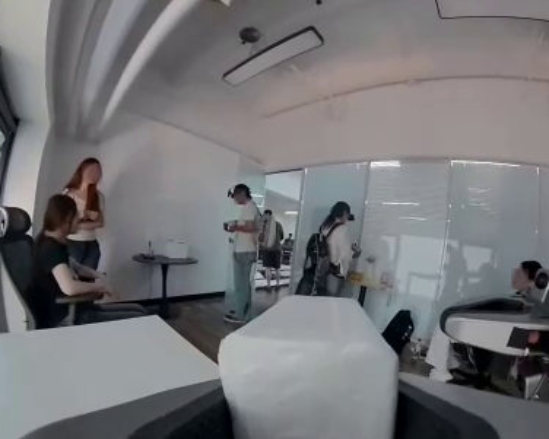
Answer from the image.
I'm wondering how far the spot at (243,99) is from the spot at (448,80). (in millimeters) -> Approximately 3290mm.
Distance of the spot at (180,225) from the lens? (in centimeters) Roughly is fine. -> Roughly 329cm.
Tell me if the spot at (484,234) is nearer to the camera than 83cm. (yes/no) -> no
